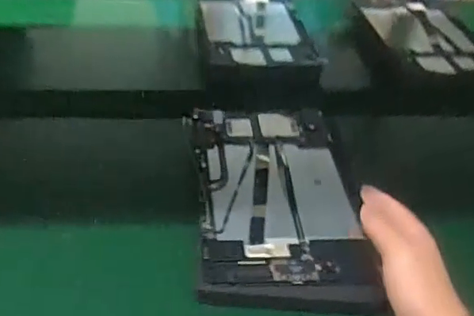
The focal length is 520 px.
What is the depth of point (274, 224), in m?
0.504
